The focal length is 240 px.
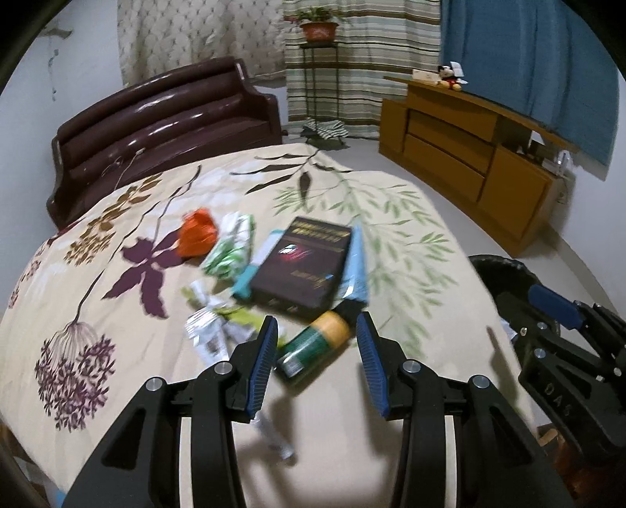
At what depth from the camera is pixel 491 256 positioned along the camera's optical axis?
0.34 metres

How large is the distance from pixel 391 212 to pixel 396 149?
64.20 inches

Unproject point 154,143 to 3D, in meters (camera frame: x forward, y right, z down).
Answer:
(1.402, -1.276, -0.938)

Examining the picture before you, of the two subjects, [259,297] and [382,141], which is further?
[382,141]

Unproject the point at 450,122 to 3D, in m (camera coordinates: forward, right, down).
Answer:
(1.014, 0.741, -0.777)

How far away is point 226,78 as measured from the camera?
1551 millimetres

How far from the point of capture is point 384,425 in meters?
0.12

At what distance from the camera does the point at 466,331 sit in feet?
0.49

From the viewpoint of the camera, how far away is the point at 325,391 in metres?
0.13

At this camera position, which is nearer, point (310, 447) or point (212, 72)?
point (310, 447)

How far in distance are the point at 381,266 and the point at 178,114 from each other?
216.4 centimetres

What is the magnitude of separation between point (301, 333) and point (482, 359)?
5.23 inches

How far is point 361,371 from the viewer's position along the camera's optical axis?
141 millimetres

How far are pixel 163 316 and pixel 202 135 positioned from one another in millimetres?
1759

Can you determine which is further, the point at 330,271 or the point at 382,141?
the point at 382,141

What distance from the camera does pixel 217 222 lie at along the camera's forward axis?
0.25 m

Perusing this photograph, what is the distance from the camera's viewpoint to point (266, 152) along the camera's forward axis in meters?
0.43

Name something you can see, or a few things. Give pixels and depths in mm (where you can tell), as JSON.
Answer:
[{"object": "yellow band", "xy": [332, 330]}, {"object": "green-and-white packet", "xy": [231, 246], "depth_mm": 197}, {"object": "crumpled orange scrap", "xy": [198, 233], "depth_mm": 196}, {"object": "dark box", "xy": [303, 264], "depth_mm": 178}, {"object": "leaf-printed bedspread", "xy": [391, 219], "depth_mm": 244}, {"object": "crinkled silver wrappers", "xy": [207, 332], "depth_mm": 143}]
